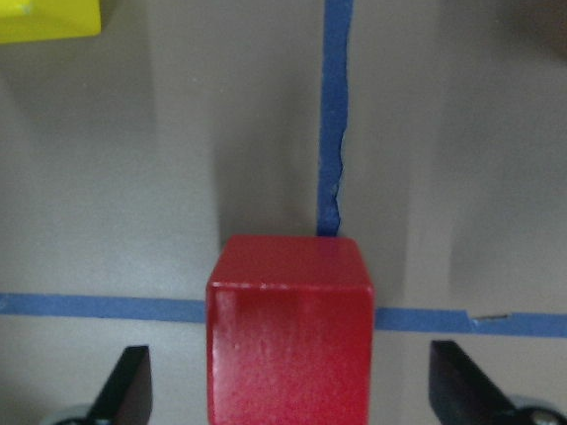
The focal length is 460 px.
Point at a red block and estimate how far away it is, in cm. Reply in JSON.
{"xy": [291, 298], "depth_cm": 13.5}
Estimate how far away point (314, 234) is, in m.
0.179
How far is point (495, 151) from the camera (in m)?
0.166
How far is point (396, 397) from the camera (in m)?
0.189
